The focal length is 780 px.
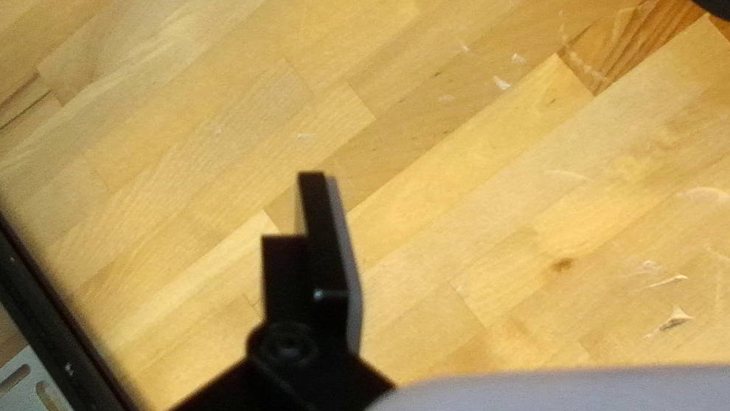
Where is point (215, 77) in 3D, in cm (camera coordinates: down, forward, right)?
(-6.7, 39.8, -7.8)

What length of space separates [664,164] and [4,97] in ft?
1.115

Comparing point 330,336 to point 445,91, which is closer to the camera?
point 330,336

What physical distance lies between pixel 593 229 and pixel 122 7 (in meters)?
0.264

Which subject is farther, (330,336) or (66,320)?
(66,320)

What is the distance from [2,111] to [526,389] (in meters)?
0.392

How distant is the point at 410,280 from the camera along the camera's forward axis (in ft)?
1.304

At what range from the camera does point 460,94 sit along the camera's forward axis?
393 millimetres

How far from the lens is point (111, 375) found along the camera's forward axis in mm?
402

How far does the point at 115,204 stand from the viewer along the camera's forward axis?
1.320 ft

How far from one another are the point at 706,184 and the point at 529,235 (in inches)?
3.20

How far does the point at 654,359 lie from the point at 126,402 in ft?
0.849

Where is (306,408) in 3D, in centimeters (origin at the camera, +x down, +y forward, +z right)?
(2.5, 9.8, -0.8)

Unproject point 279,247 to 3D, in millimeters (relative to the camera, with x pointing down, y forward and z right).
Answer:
(7, 135, -15)

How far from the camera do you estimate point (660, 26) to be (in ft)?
1.274

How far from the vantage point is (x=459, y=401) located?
82 millimetres

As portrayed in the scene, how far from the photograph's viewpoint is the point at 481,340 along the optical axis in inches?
15.63

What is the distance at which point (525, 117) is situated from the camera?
0.392 metres

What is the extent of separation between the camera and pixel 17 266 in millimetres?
389

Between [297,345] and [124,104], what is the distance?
325 millimetres

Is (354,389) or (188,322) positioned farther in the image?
(188,322)
